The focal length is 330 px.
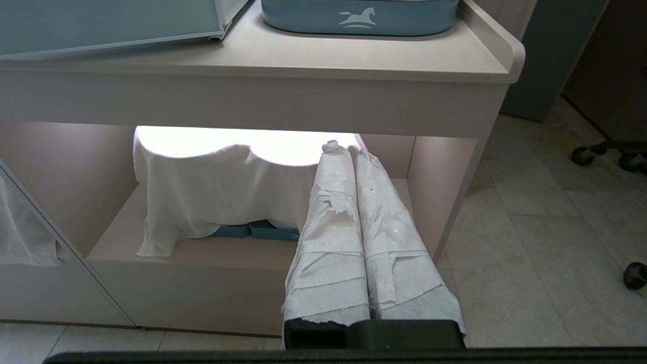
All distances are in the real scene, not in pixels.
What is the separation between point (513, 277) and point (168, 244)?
3.801 feet

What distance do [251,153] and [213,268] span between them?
305 mm

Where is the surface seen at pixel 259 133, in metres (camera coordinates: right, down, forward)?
(-0.144, -0.106, 0.721)

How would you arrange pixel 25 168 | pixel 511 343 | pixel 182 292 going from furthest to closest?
1. pixel 511 343
2. pixel 182 292
3. pixel 25 168

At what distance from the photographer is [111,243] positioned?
820mm

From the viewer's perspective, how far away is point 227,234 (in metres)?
0.830

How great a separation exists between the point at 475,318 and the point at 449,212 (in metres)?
0.664

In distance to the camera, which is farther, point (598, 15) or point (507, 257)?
point (598, 15)

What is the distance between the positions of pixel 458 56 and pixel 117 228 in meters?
0.879

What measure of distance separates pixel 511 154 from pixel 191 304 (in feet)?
5.273

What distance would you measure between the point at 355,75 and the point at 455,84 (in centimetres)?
13.7

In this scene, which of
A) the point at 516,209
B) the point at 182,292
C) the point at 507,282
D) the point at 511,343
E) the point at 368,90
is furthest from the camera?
the point at 516,209

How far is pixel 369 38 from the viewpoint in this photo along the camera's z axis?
0.519 m

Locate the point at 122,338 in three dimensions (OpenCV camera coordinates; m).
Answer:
(-0.639, 0.495, 1.032)

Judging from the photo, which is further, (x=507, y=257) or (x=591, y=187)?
(x=591, y=187)

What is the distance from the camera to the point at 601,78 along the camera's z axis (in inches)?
73.26

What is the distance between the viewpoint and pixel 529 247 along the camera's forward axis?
4.232 feet

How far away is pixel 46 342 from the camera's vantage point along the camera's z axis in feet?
3.365

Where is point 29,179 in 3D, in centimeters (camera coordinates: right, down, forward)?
(-58.2, -0.5, 64.3)

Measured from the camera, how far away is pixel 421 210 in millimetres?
816

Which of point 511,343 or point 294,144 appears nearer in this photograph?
point 294,144

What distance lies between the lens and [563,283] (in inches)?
47.03

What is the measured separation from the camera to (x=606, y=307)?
1.146 m
